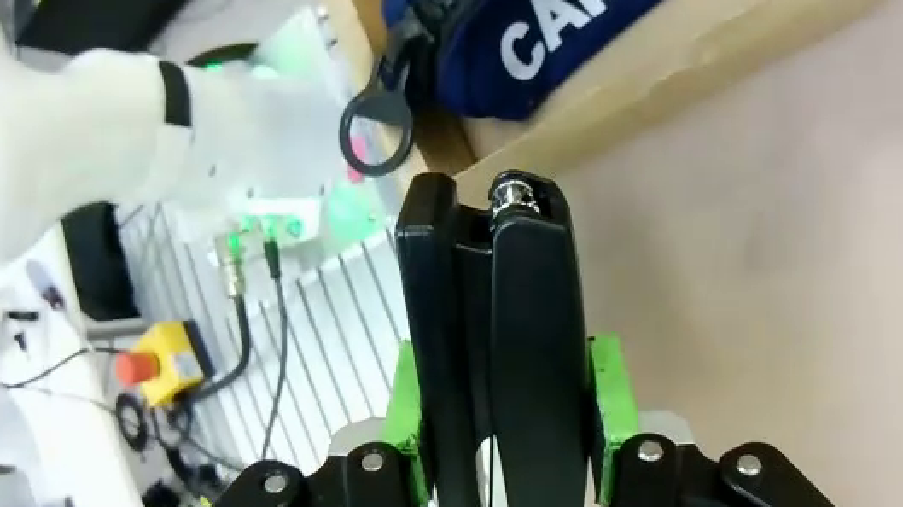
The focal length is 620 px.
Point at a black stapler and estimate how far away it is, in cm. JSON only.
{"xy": [518, 297], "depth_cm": 11.5}
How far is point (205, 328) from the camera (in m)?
0.650
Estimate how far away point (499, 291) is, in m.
0.114
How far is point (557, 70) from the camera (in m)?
0.315
